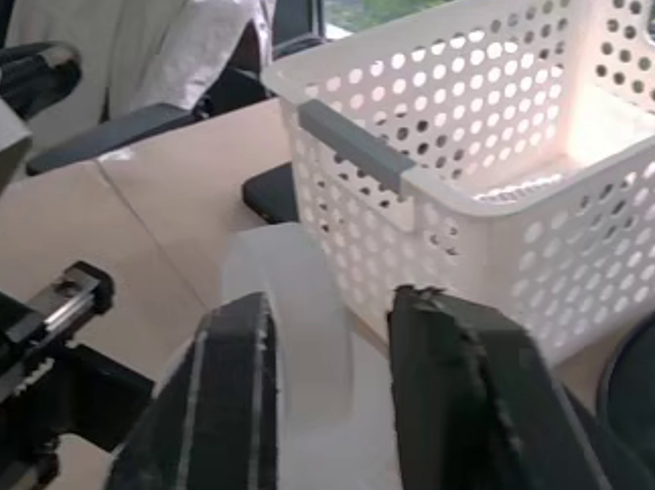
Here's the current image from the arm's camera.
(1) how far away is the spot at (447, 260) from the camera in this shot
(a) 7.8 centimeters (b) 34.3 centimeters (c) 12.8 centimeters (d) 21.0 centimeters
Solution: (b)
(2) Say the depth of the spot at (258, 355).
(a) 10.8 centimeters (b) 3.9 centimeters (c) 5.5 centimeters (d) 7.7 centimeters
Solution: (d)
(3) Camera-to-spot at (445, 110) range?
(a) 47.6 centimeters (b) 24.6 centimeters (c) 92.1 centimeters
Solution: (a)
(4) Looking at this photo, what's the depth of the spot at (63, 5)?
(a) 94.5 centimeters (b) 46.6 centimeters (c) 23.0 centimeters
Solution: (a)
